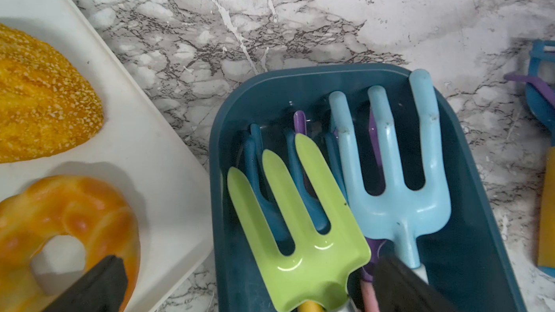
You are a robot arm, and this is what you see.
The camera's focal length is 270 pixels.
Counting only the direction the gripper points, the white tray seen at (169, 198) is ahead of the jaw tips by 3.6 inches.
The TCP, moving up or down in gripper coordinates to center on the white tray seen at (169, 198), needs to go 2.1 inches down.
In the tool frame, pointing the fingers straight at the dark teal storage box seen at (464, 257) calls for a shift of 5.4 inches right and 2.3 inches down.
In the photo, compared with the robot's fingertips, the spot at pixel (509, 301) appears lower.
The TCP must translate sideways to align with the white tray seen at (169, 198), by 2.3 inches left.
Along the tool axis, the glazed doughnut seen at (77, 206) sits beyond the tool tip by 2.7 inches.
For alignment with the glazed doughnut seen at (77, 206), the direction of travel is left.
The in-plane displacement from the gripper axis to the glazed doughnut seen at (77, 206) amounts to 4.3 inches left and 1.5 inches down.
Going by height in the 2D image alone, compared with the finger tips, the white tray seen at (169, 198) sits higher.
